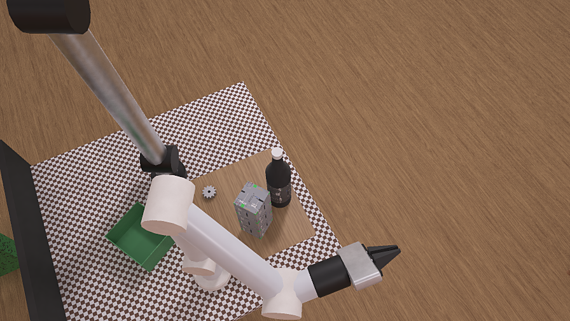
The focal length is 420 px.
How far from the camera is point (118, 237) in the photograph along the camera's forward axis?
1.305 meters

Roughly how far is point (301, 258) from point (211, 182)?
40.1cm

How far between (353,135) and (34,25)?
1.970 metres

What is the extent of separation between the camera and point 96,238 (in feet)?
4.345

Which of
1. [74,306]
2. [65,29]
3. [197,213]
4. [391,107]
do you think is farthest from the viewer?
[391,107]

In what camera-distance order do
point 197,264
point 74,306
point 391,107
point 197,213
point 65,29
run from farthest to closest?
point 391,107, point 74,306, point 197,264, point 197,213, point 65,29

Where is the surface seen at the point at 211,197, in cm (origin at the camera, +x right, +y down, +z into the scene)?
(-24.2, 12.1, 137.3)

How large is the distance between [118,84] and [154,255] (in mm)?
547

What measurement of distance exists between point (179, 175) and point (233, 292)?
0.423 m

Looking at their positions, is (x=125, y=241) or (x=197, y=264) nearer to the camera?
(x=197, y=264)

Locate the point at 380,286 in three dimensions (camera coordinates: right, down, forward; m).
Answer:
(0.470, 0.624, 2.057)

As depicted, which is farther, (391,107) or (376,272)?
(391,107)

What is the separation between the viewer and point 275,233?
1324 mm

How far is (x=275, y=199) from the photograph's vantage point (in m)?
1.310

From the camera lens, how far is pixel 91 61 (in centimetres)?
82.0

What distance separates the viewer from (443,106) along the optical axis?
8.472ft

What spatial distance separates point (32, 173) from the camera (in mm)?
1442

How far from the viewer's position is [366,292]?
204.4 cm

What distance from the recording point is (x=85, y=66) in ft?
2.702

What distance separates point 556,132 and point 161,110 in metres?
2.391

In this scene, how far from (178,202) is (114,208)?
2.294 feet

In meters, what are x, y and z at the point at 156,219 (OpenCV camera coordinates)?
(-0.234, 0.107, 0.755)

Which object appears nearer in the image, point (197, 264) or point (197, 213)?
point (197, 213)
